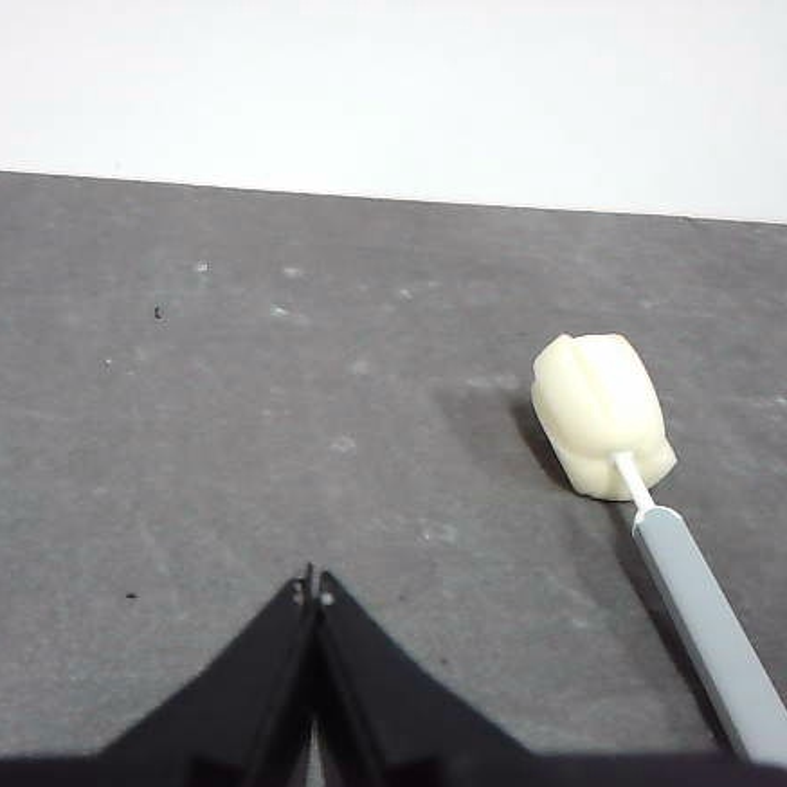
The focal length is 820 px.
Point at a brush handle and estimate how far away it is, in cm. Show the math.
Position in the image: (760, 730)
Opposite edges: (701, 677), (754, 648)
Span in pixels = sqrt((754 - 701)**2 + (677 - 648)**2) = 60 px
True span ~ 1.9 cm
Depth = focal length * true span / span in pixels = 820 * 1.9 / 60 = 26.0 cm
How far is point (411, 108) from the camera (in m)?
0.698
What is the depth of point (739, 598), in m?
0.328
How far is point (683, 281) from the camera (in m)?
0.655
